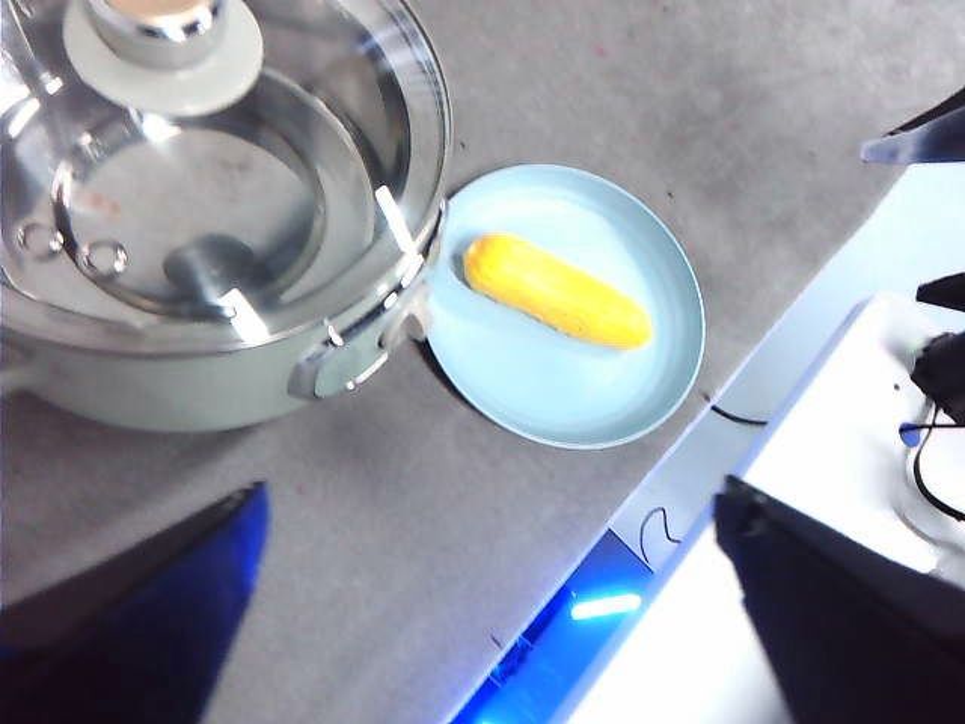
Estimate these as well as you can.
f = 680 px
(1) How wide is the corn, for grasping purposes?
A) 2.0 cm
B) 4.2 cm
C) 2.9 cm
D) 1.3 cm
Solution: B
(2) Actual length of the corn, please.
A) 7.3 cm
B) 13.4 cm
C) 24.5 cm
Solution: B
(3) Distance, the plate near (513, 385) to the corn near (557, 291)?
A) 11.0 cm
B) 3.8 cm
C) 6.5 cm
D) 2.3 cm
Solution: C
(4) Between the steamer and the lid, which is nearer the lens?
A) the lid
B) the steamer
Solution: B
